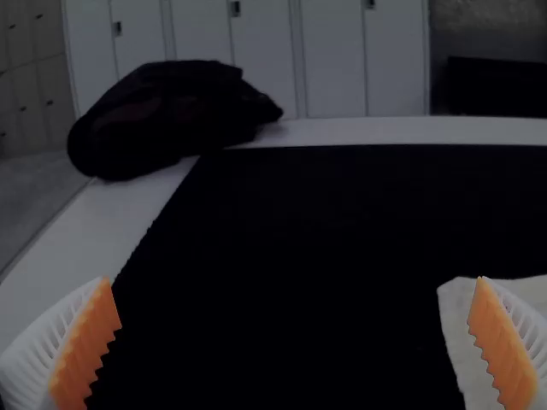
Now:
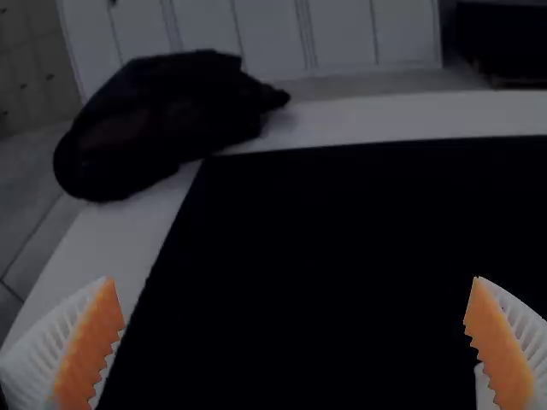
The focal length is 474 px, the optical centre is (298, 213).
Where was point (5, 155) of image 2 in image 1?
[0, 175]
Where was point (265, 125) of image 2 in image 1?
[259, 133]
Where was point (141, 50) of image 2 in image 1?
hidden
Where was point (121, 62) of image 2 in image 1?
hidden
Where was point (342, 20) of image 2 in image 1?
[335, 70]
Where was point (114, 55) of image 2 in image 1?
hidden
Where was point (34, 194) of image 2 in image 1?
[27, 212]
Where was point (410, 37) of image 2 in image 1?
[400, 90]
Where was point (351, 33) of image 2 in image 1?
[344, 84]
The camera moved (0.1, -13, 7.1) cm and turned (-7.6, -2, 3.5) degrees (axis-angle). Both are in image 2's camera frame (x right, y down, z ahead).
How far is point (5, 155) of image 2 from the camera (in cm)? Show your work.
Same point in image 1: (0, 175)
Lens distortion: too large to triangulate
Depth ≈ 346.6 cm
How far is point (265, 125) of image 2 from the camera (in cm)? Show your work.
Same point in image 1: (259, 133)
Lens distortion: small
Without the rotation = (259, 133) rotated by (7.6, 2, -3.5) degrees = (268, 69)
Disparity in y = 69 - 125 = -56 px
Pixels from centre = 69 - 213 = -144 px
Depth = (focal length · move down - pixels from centre · move ahead) / disparity = (474 · (-13) - (-144) · 7.1) / (-56) = (-6162 - (-1022.4)) / (-56) = -5139.6 / (-56) = 91.8 cm
